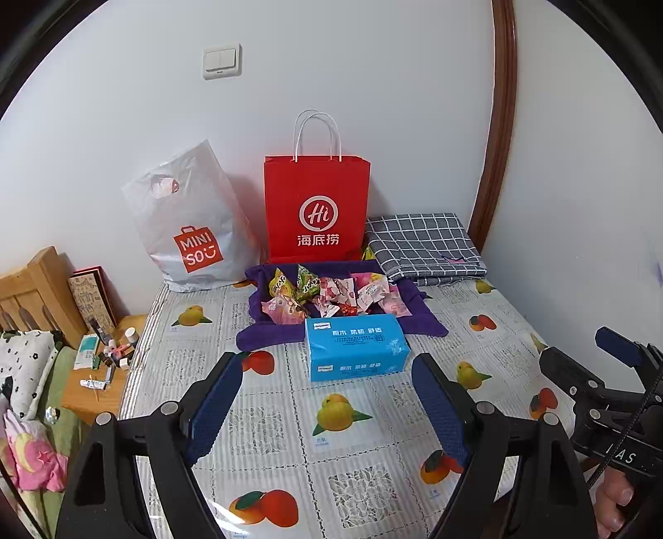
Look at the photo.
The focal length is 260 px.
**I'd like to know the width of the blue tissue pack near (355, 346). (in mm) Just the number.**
99

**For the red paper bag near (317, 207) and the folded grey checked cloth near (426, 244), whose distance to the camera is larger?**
folded grey checked cloth

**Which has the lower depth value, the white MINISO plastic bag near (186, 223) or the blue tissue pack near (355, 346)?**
blue tissue pack

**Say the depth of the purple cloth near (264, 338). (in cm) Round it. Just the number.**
42

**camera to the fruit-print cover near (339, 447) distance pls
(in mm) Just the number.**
290

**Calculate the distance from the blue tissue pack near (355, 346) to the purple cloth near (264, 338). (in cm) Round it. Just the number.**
16

